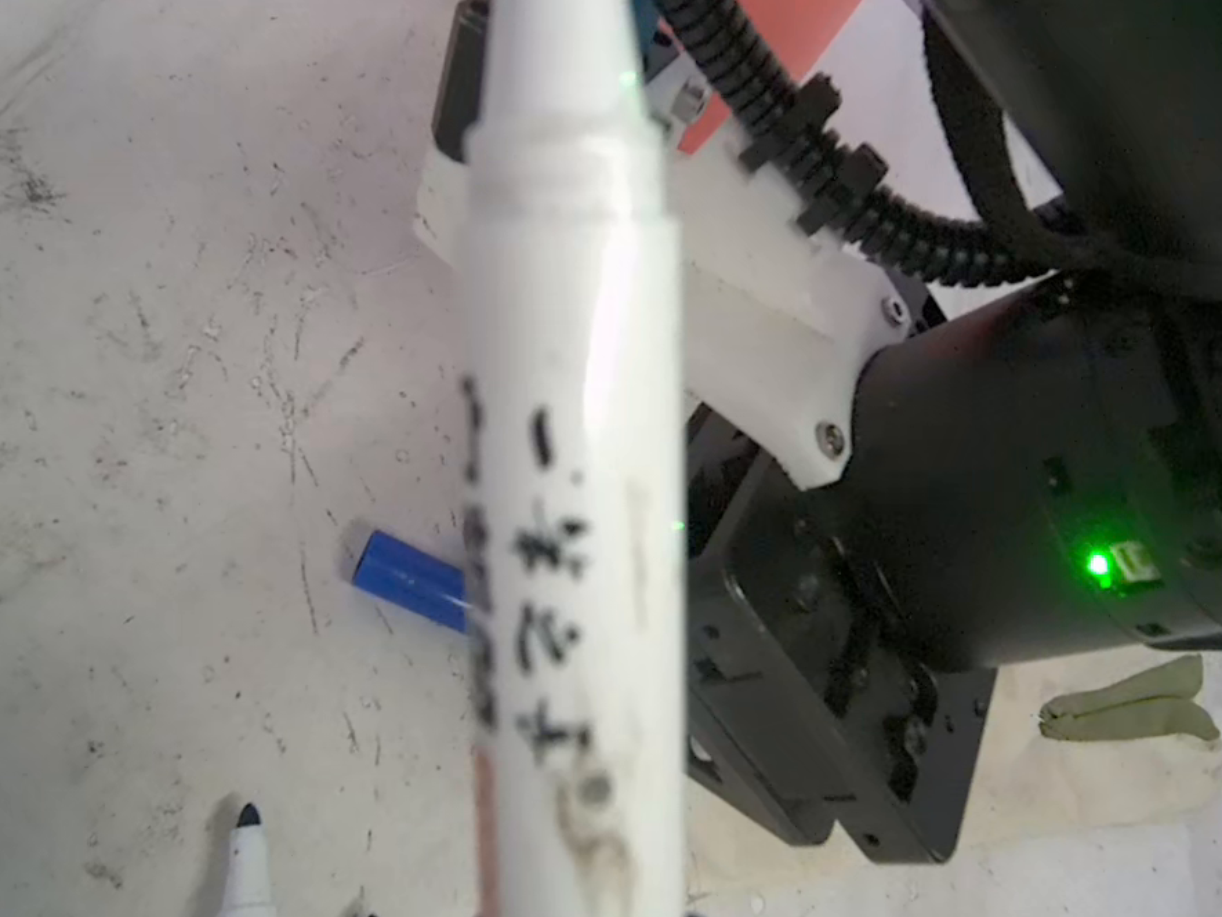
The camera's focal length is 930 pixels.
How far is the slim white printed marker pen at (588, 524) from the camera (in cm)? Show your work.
Real size: about 1.3 cm
Opposite edges: (464, 526), (674, 523)
Apparent size = sqrt((674 - 464)^2 + (526 - 523)^2) = 210 px
Depth = focal length * real size / apparent size = 930 * 1.3 / 210 = 5.8 cm
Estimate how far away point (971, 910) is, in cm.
26.3
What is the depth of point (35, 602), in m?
0.20
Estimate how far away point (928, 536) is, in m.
0.15
